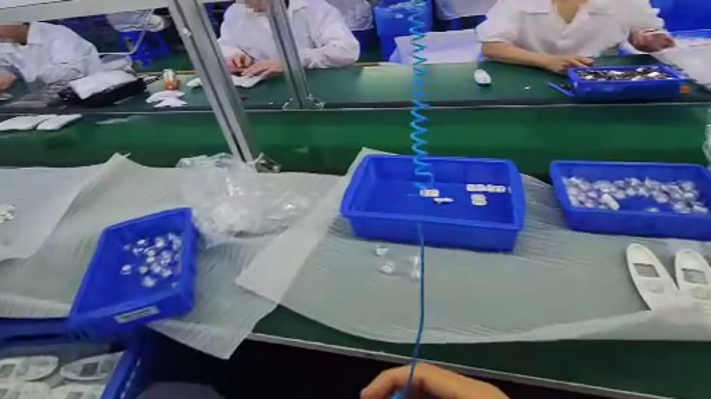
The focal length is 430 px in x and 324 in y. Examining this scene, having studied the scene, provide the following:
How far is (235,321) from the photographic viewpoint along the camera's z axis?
2.016 feet

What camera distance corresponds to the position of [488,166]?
72.0 cm

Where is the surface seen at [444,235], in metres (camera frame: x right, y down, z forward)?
(0.122, 0.060, 0.669)

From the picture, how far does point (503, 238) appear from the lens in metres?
0.65

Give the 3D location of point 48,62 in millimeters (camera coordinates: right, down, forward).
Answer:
(-1331, -749, 1675)

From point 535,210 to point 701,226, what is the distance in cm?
19.8

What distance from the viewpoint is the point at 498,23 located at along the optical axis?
1.24 metres

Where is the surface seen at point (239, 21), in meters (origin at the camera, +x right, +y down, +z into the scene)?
(-0.454, -0.896, 1.492)

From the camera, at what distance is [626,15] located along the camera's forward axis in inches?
45.79

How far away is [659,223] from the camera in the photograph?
645 mm

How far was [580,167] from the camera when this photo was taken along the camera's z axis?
733mm

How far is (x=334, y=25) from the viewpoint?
1.43 m

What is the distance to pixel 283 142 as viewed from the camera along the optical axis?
5.695ft
